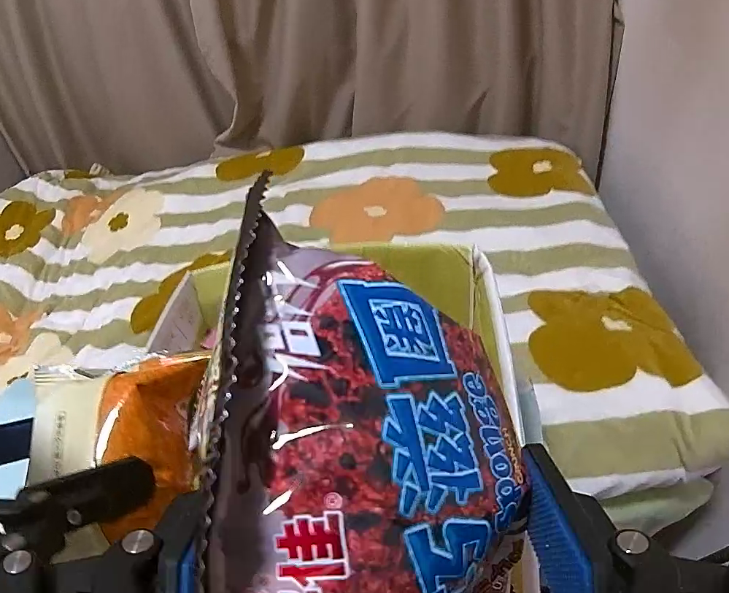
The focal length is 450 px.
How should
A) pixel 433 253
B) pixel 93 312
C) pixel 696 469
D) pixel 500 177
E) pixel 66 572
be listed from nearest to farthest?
pixel 66 572
pixel 433 253
pixel 696 469
pixel 93 312
pixel 500 177

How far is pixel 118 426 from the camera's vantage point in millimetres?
147

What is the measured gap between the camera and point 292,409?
0.258 ft

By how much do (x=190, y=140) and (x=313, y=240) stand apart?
843 millimetres

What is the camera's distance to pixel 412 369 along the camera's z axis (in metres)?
0.090

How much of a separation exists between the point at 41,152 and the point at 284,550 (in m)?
1.978

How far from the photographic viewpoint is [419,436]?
0.271 ft

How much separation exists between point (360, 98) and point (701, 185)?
977mm

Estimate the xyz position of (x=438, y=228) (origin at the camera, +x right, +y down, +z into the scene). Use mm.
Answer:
(149, -138, 897)

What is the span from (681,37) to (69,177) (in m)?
1.906

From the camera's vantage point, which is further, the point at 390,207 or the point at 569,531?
the point at 390,207

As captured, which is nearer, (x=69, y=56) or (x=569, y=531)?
(x=569, y=531)

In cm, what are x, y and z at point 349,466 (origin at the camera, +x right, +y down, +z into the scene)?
(-0.3, 2.9, 7.4)

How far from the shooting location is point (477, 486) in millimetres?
82

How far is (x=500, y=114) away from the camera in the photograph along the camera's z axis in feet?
4.190

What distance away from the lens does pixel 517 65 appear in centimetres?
114.4

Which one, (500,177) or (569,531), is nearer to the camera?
(569,531)

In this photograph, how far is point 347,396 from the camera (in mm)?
82

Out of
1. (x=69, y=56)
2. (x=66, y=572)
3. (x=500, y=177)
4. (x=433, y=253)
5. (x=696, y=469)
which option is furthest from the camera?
(x=69, y=56)

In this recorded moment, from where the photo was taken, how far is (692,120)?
67.4cm

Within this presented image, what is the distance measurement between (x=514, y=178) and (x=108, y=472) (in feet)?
3.407

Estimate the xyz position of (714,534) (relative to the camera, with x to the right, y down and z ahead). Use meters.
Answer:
(0.656, 0.428, 0.555)

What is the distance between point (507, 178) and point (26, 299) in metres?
1.286
